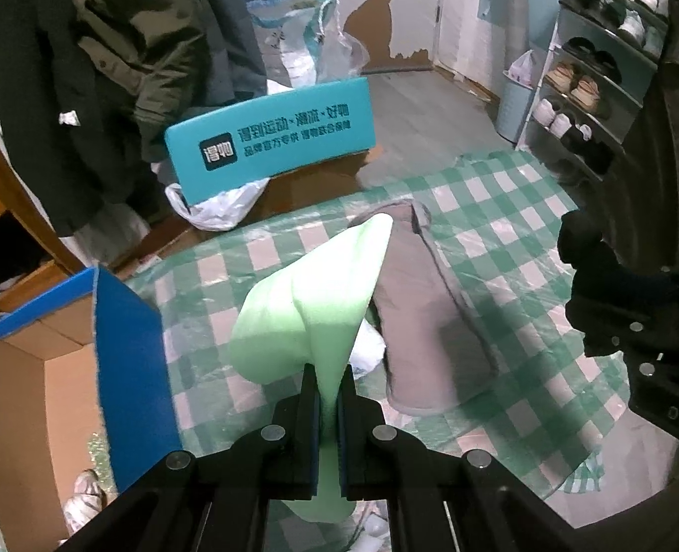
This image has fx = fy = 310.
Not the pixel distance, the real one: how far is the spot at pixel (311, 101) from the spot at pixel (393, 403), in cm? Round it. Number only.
44
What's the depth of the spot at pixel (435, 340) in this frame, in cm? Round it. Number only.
26
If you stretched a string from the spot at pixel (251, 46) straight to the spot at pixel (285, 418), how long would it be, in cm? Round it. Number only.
47
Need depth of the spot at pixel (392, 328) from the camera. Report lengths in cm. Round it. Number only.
26
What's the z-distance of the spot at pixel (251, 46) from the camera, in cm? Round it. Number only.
34
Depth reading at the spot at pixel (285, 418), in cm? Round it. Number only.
9
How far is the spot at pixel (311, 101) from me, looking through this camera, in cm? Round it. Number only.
43
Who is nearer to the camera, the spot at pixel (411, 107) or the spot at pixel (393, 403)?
spot at pixel (393, 403)
